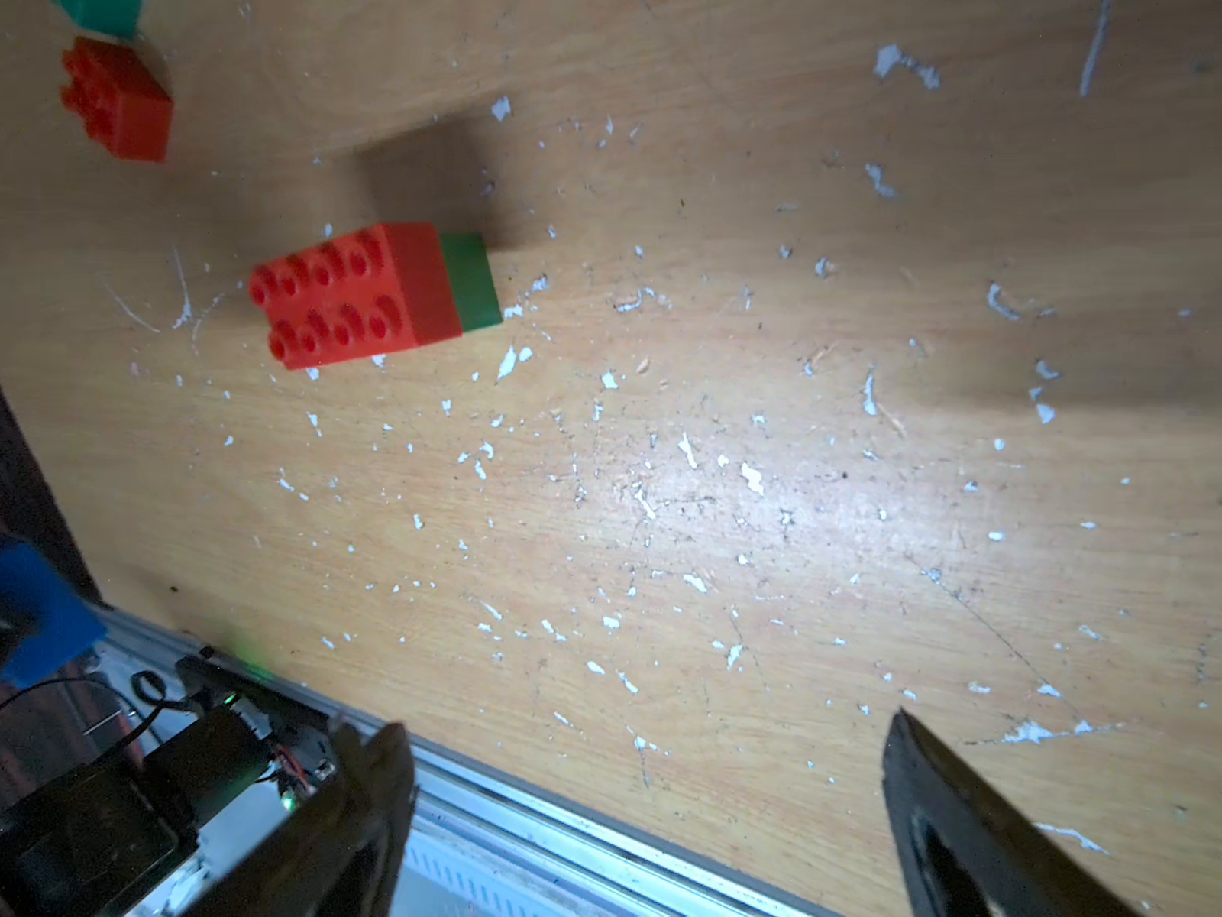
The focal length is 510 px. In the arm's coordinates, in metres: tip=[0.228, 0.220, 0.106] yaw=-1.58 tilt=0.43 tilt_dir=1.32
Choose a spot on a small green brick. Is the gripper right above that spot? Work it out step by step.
Small green brick: pixel (471, 281)
Spot straight below the gripper: (755, 511)
Offset right in the picture ≈ -0.105 m
Offset up in the picture ≈ 0.070 m
Picture right, in the arm's axes = (cos(yaw), sin(yaw)) = (cos(-1.58), sin(-1.58)) = (-0.009, -1.000)
Picture up, in the arm's axes = (-sin(yaw), cos(yaw)) = (1.000, -0.009)
Move = offset right × picture right + offset up × picture up = -0.105 × (-0.009, -1.000) + 0.070 × (1.000, -0.009) = (0.071, 0.104) m
Target = tip + move = (0.228, 0.220) + (0.071, 0.104) = (0.299, 0.324) m
Length of the move = √(0.071² + 0.104²) = 0.126 m
Lined up (within 0.02 m)? 0.126 ≥ 0.02, so no
